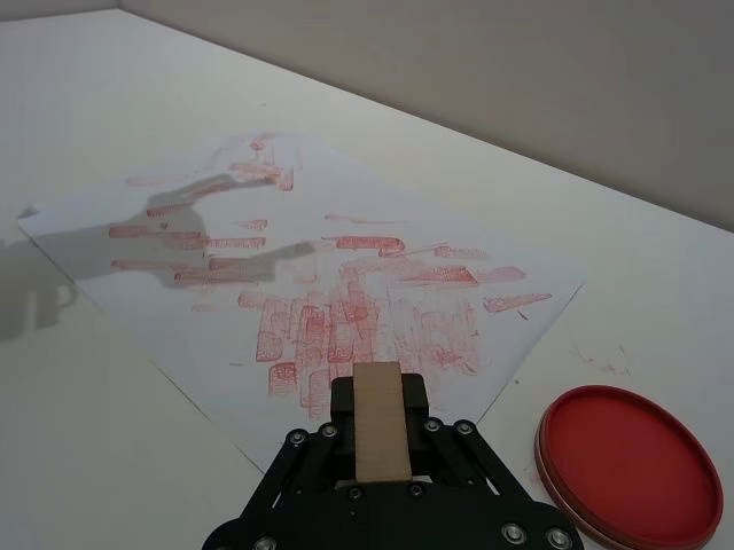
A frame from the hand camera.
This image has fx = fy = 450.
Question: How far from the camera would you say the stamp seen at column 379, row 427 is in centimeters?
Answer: Maybe 14.2 cm.

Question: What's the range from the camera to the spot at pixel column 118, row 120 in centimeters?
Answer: Close to 38.2 cm.

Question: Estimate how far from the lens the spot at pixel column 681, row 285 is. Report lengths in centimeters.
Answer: Its depth is about 26.6 cm.

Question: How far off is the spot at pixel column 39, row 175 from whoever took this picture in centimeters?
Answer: Somewhere near 31.1 cm.

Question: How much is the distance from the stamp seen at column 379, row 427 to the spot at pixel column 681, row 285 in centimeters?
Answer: Looks like 22.5 cm.

